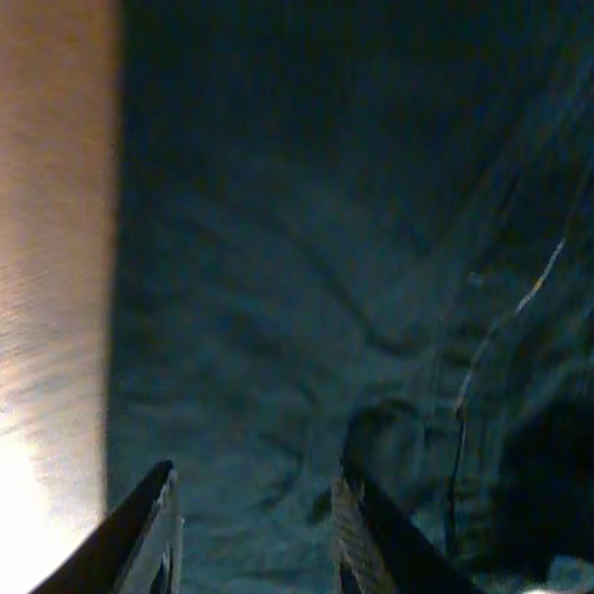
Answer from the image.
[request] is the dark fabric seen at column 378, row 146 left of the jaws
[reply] no
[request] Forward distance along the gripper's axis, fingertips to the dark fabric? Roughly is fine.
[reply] 4 inches
